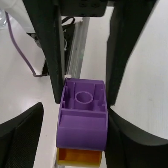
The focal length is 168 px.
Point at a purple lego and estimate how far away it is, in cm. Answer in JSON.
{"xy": [82, 115], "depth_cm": 11.0}
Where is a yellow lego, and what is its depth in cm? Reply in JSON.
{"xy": [80, 158], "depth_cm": 12.4}
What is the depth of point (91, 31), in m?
0.556
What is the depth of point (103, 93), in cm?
12.6
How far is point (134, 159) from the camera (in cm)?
6.1
